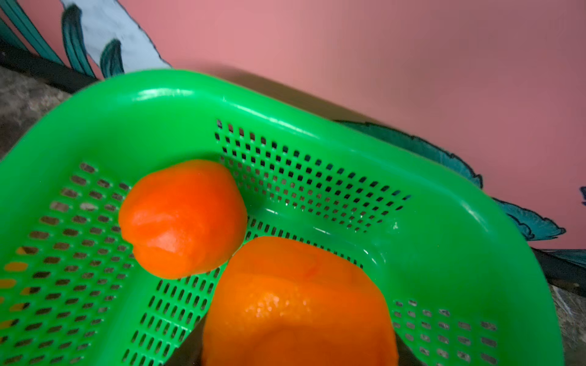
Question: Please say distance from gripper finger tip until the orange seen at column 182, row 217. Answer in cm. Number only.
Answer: 7

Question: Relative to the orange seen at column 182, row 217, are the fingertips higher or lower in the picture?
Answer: lower

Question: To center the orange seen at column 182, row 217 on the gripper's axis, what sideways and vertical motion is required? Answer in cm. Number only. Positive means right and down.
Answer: (-6, -2)

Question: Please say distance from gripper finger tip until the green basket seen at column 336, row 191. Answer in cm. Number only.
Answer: 8

